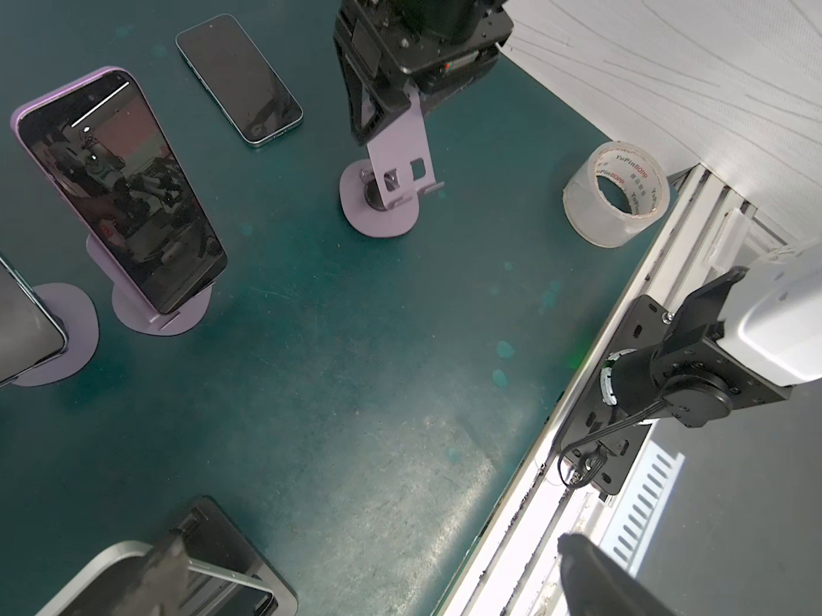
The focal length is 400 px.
Prompt: Give the fingertip-relative position of the bare lilac stand at pixel <400, 144>, gripper frame.
Response: 2.9 cm right, 7.4 cm up and 30.5 cm forward in the gripper frame.

